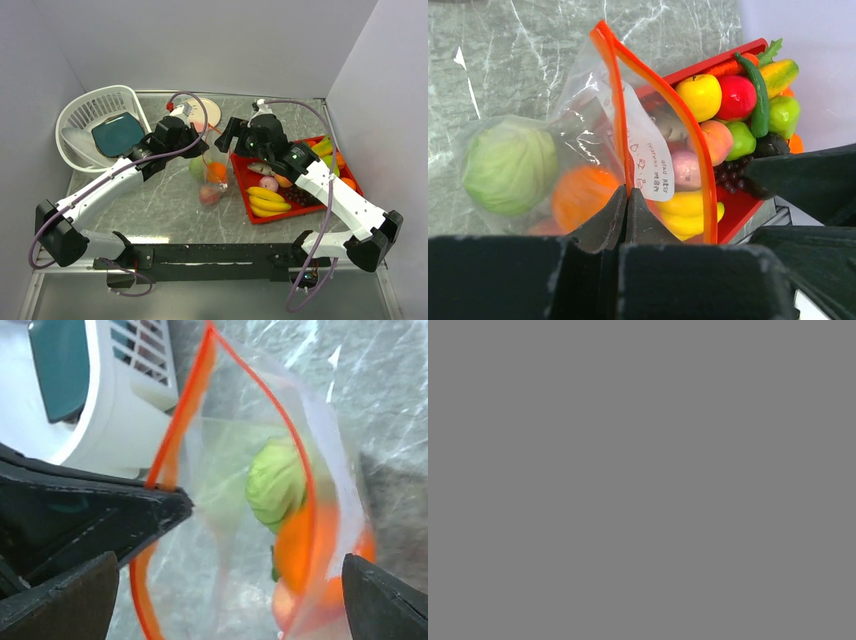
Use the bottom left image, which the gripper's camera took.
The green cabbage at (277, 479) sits 19.7 cm from the gripper's fingertips.
